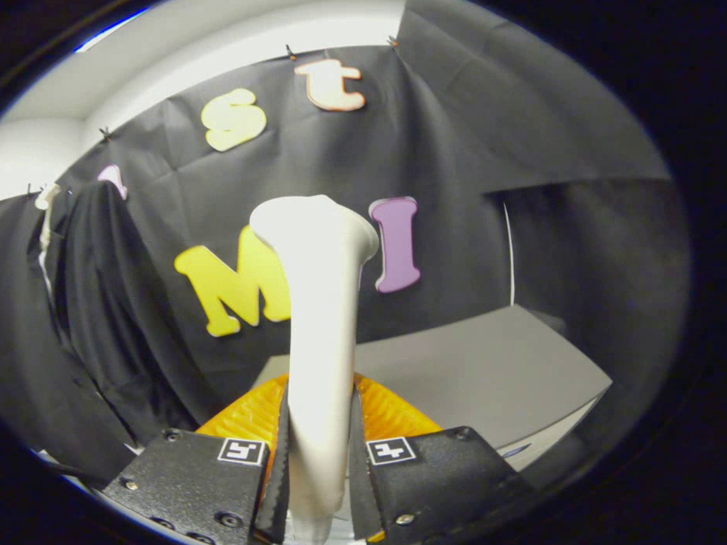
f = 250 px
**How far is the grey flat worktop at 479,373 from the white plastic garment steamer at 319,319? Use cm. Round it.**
29 cm

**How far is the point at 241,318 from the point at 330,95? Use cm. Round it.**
80 cm

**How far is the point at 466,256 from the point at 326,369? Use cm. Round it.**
66 cm

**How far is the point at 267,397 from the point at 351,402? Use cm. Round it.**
4 cm

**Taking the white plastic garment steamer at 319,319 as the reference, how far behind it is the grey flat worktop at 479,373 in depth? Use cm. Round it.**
18 cm

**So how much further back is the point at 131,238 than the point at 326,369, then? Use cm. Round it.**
14 cm

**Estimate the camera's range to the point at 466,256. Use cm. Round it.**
68 cm

